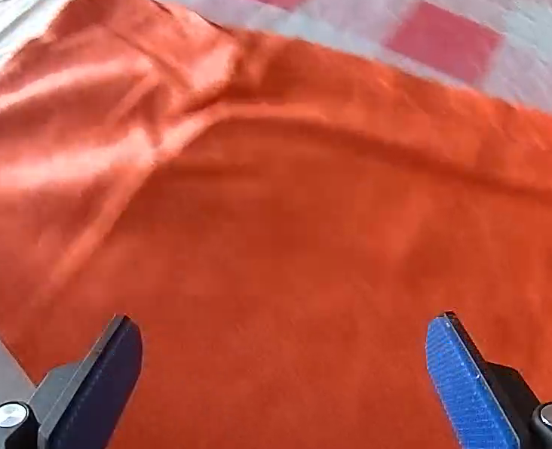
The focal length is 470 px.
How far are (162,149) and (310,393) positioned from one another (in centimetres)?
12.0

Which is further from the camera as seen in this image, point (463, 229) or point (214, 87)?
point (214, 87)

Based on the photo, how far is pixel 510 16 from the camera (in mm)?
244

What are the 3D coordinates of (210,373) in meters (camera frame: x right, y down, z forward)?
(-0.023, 0.053, 0.160)

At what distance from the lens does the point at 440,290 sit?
16.7 cm

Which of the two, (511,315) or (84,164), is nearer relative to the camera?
(511,315)

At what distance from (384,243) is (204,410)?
0.302 feet

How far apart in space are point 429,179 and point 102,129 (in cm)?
15.3

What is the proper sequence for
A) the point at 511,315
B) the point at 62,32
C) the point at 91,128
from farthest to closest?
the point at 62,32 > the point at 91,128 > the point at 511,315

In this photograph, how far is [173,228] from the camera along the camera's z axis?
184 millimetres

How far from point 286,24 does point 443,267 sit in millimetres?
160

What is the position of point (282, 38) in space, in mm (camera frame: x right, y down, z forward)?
(3, -93, 223)

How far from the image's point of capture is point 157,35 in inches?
9.25

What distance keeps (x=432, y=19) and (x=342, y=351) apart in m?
0.195

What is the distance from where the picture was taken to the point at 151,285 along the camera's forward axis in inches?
6.89

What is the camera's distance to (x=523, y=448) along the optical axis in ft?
0.218

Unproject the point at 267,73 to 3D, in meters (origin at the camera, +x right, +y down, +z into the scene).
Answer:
(-0.004, -0.071, 0.211)

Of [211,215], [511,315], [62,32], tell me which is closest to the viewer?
[511,315]

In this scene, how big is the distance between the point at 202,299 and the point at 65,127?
120 millimetres

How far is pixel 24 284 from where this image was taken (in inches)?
6.97

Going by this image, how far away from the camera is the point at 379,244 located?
0.178m

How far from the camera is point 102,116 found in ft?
0.708

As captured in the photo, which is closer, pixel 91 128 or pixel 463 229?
pixel 463 229
